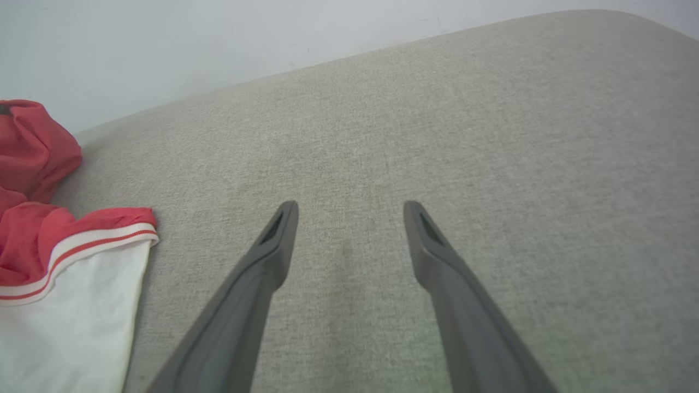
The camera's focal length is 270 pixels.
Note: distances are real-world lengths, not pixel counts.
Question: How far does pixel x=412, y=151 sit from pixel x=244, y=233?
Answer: 12.1 cm

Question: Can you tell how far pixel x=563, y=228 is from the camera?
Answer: 12.8 cm

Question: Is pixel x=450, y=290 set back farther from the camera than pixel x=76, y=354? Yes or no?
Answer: No

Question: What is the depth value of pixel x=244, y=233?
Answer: 16.6 cm

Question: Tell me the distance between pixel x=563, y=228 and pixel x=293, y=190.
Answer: 15.3 cm

